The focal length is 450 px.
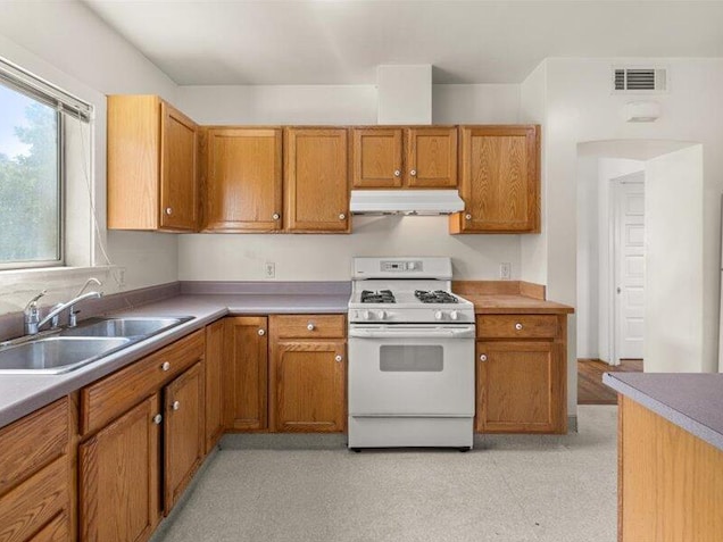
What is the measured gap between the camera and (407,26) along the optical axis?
2590 millimetres

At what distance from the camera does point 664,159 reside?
337 cm

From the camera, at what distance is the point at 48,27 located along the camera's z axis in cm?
206

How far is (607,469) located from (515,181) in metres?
1.86

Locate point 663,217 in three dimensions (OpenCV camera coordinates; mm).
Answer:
(2292, -406, 3385)

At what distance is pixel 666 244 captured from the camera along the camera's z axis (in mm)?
3324

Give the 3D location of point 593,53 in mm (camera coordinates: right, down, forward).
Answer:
(1538, -1436, 2949)

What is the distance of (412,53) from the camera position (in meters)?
2.96

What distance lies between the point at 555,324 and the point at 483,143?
129cm

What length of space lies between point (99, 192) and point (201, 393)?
1217 millimetres

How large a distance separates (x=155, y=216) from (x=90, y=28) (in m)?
1.04

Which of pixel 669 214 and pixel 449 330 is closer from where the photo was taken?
pixel 449 330

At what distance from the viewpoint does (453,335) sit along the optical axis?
2.66 m

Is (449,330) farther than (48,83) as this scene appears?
Yes

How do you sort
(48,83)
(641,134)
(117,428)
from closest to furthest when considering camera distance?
1. (117,428)
2. (48,83)
3. (641,134)

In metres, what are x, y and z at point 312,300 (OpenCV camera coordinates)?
(-0.35, 0.21, 3.12)

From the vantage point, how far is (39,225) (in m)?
2.17

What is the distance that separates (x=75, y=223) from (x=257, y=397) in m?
1.40

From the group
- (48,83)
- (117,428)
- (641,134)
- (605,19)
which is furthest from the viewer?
(641,134)

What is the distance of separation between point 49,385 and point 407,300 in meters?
2.17

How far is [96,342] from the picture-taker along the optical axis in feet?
6.10

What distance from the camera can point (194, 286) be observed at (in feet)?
11.2

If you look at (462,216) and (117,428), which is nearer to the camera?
(117,428)
